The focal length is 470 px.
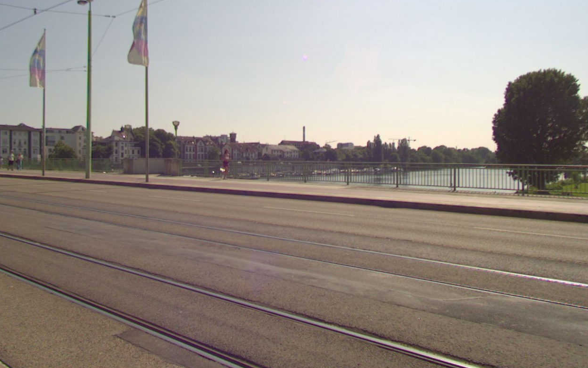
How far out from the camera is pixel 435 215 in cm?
1323

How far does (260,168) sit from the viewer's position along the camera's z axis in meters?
25.7

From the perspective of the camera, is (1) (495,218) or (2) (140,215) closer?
(2) (140,215)

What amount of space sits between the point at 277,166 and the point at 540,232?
15927 mm

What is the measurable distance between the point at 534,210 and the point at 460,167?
21.1 ft

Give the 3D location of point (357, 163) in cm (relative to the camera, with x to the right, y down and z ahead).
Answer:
(288, -92, 2201)

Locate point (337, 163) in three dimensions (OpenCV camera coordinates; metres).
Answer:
(2.01, -0.95, 22.64)

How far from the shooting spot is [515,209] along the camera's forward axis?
1332cm

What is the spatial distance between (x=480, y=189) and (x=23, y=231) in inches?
631

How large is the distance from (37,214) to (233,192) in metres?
9.36

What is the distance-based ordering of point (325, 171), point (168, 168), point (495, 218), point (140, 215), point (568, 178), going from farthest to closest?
point (168, 168) > point (325, 171) > point (568, 178) > point (495, 218) > point (140, 215)

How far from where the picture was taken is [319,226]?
34.5ft

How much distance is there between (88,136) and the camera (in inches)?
1084

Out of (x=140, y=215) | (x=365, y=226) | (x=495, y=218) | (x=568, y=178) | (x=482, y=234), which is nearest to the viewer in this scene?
(x=482, y=234)

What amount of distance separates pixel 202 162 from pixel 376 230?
1986 centimetres

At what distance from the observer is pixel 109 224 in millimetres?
9593

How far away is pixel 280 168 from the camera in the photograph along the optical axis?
24762 mm

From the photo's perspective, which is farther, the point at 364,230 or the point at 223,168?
the point at 223,168

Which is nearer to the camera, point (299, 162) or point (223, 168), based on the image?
point (299, 162)

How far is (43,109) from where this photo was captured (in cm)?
3103

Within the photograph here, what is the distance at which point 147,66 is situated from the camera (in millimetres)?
23716

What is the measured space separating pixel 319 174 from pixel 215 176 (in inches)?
262

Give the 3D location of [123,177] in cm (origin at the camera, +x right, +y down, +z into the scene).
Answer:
(-1110, -36, 2995)
